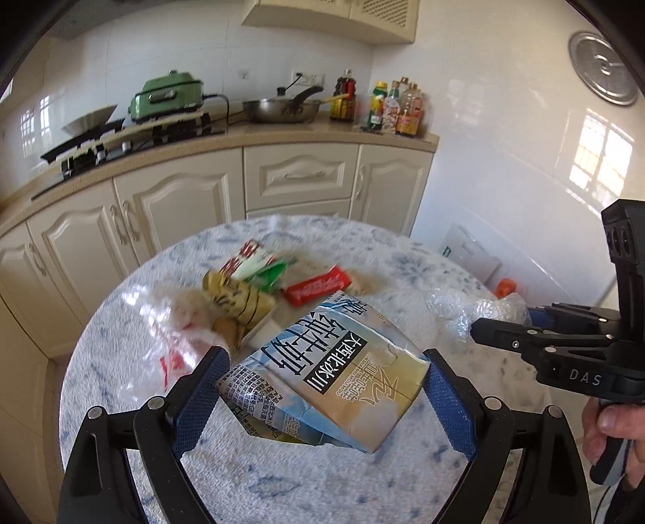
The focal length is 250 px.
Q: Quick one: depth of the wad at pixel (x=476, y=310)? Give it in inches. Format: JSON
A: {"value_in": 6.2}
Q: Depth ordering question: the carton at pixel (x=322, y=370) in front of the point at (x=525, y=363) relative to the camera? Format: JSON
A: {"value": true}
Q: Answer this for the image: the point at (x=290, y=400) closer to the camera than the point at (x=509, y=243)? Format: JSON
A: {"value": true}
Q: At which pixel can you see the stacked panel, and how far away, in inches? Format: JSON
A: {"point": null, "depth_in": null}
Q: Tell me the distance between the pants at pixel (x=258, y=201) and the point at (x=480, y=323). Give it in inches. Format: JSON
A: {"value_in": null}
